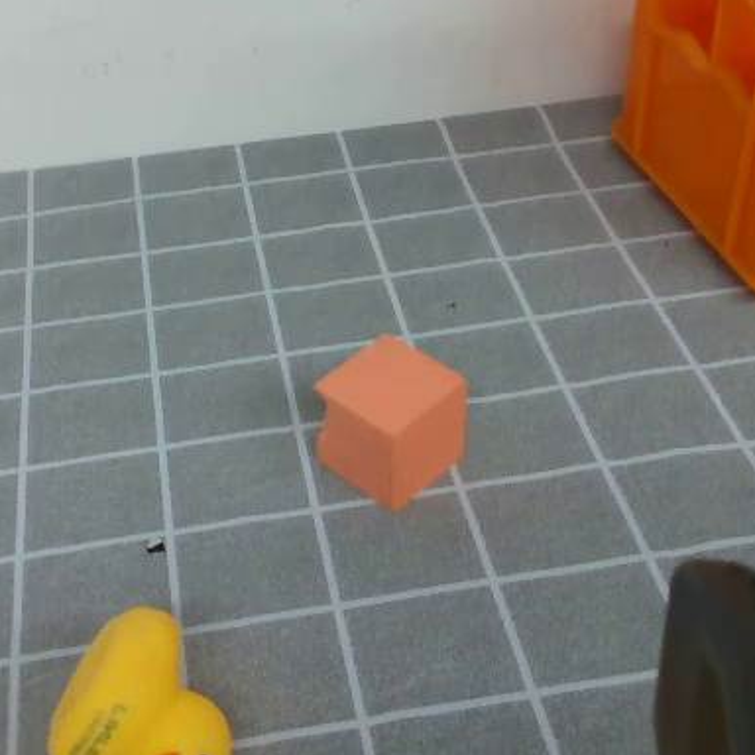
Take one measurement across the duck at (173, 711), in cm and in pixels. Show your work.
Real size ≈ 4.4 cm
Endpoints: (71, 680), (229, 729)
Apparent size = sqrt((229 - 71)^2 + (729 - 680)^2) = 165 px
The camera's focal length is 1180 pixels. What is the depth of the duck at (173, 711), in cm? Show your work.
Depth = focal length * real size / apparent size = 1180 * 4.4 / 165 = 31.5 cm
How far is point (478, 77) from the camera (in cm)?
57.9
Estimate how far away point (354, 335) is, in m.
0.47
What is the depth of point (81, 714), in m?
0.31
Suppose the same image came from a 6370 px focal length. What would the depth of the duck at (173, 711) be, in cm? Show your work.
Depth = focal length * real size / apparent size = 6370 * 4.4 / 165 = 169.9 cm
